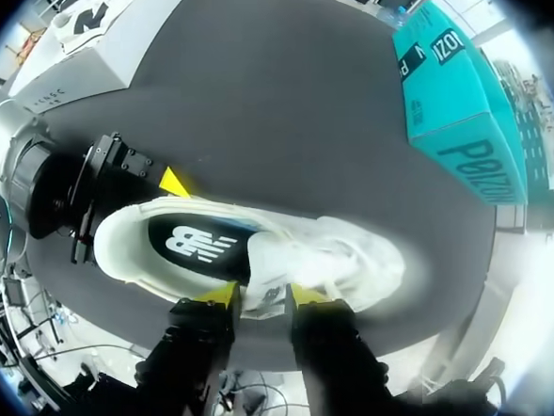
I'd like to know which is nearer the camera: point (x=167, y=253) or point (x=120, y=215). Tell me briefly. Pretty sure it's point (x=120, y=215).
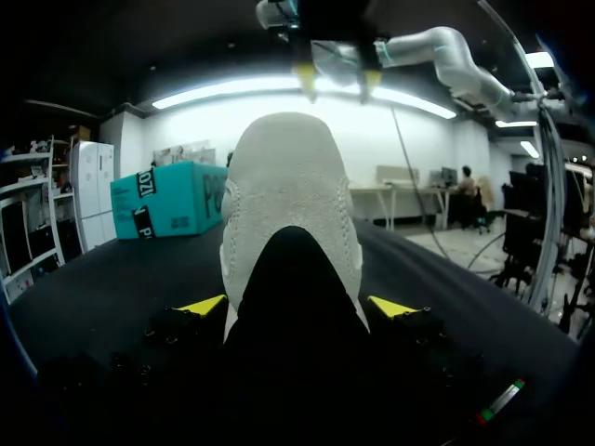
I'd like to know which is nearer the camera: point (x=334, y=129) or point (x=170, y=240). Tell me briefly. Pretty sure it's point (x=170, y=240).
